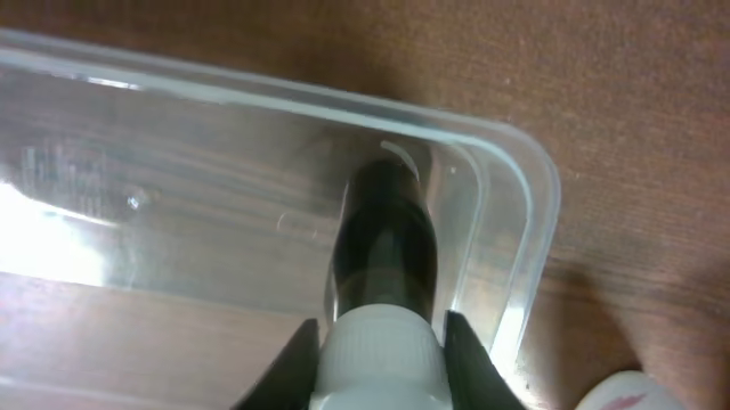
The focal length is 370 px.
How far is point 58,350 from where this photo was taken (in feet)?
0.72

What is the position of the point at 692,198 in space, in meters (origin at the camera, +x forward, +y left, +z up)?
(0.190, -0.172, 0.003)

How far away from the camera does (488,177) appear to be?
189mm

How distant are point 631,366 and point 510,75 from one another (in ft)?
0.60

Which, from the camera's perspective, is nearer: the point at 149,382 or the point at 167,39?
the point at 167,39

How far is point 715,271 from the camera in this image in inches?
7.86

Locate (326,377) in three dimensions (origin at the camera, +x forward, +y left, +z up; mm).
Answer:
(74, 7, -35)

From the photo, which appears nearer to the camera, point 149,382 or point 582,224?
point 582,224

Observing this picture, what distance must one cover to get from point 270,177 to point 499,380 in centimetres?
15.2

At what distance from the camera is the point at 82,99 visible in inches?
7.16

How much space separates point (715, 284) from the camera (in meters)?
0.20

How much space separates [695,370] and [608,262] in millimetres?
91

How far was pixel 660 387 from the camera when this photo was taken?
0.714 feet

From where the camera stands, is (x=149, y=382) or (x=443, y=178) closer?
(x=443, y=178)

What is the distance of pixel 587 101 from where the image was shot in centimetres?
17.9

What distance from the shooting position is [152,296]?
8.26 inches

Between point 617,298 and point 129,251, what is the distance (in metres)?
0.27
